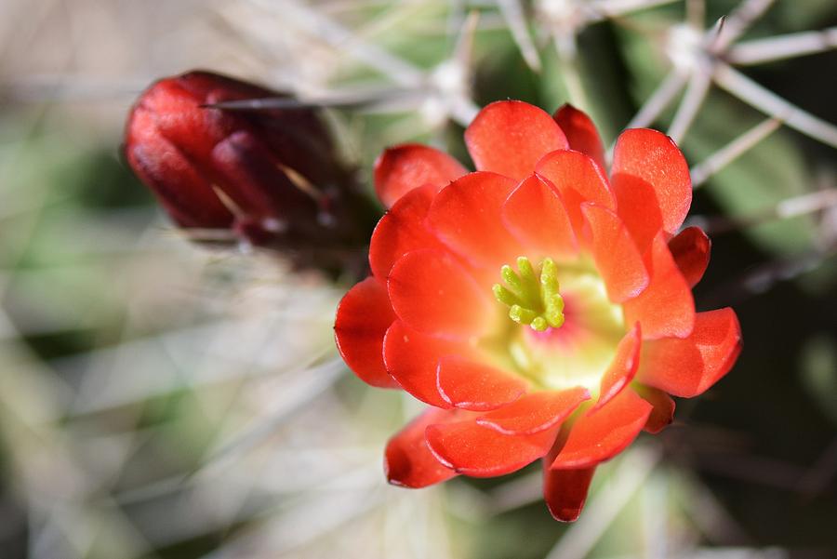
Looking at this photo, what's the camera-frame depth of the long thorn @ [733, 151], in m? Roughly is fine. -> Around 0.18 m.
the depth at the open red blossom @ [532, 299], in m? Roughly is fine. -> Maybe 0.16 m.
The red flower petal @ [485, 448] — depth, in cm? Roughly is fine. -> Somewhere near 14 cm.
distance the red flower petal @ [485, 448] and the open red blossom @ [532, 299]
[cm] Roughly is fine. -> Around 2 cm.
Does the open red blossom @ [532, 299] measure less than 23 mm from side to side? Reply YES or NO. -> NO
